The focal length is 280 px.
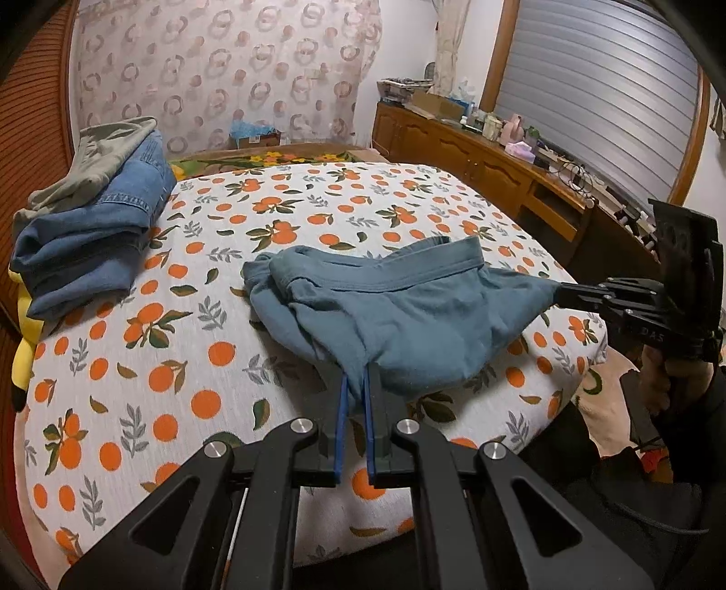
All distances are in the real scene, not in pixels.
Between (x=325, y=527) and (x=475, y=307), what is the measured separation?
15.9 centimetres

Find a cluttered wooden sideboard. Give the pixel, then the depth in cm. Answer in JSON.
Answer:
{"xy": [499, 159], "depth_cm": 116.0}

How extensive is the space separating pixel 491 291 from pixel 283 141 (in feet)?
6.785

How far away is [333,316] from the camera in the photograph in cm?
14.8

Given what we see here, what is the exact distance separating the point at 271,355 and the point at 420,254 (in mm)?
125

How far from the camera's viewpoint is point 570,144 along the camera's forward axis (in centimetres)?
105.0

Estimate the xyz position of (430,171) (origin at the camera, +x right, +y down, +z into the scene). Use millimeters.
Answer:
(154, -272, 509)

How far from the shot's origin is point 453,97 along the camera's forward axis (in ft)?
5.002

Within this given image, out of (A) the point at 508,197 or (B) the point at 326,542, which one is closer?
(B) the point at 326,542

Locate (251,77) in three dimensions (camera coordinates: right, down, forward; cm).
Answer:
(-68.2, -149.7, 129.5)

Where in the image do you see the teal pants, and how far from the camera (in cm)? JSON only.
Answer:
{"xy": [408, 312], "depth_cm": 15.7}

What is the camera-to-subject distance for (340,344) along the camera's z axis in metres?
0.134

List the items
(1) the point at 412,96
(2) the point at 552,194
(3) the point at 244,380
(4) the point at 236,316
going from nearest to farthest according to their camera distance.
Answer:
(3) the point at 244,380, (4) the point at 236,316, (2) the point at 552,194, (1) the point at 412,96

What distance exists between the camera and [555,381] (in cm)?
20.5

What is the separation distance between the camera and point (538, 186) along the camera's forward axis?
3.449ft

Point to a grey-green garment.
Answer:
(100, 159)

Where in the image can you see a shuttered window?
(598, 100)

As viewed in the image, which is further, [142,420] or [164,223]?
[164,223]

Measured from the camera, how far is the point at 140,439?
0.123m

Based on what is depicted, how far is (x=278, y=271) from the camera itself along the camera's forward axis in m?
0.176

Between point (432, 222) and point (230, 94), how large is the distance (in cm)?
185.4
